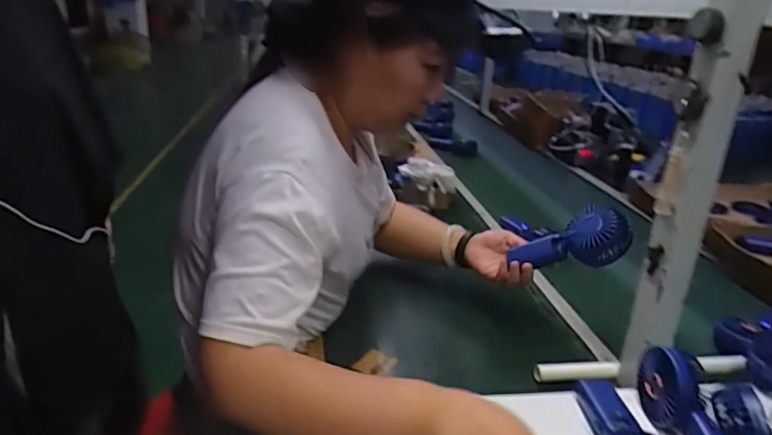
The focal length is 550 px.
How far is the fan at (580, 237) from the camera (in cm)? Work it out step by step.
Edges: (506, 253), (632, 234)
True span ≈ 18.6 cm
Span in pixels = √((632 - 506)² + (253 - 234)²) = 127 px
Distance from the camera = focal length · true span / span in pixels = 550 · 18.6 / 127 = 80.6 cm
